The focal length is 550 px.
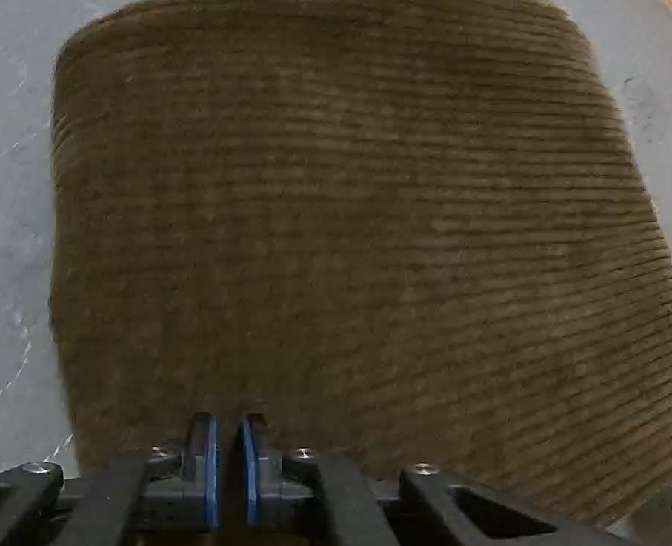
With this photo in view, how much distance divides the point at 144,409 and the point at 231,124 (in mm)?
86

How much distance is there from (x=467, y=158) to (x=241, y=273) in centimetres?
9.2

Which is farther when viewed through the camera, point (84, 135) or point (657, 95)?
point (657, 95)

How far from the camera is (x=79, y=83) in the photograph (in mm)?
158

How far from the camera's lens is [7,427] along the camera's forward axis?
14.9 cm

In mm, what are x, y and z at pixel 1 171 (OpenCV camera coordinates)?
(-130, -42, 190)

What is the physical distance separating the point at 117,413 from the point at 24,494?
0.210 ft

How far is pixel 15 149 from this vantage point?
197 mm

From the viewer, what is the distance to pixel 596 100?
0.732ft

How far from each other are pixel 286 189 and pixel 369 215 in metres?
0.026

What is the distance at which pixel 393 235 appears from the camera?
17.0 cm

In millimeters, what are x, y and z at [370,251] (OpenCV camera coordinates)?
(10, -6, 166)

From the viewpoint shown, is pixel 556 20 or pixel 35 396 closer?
pixel 35 396

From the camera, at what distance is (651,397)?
193 millimetres

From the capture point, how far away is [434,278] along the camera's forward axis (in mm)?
172

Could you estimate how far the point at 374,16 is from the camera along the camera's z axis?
0.194 m

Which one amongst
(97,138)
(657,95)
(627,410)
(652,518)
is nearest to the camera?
(97,138)

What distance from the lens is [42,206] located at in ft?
0.627

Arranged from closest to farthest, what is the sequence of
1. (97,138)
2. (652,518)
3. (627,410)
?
(97,138)
(627,410)
(652,518)

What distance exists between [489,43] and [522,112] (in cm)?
3.1

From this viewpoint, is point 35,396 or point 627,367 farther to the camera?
point 627,367

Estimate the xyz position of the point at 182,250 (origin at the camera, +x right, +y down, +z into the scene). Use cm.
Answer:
(-4.2, -0.6, 15.0)

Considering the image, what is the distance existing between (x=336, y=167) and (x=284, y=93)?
1.18 inches
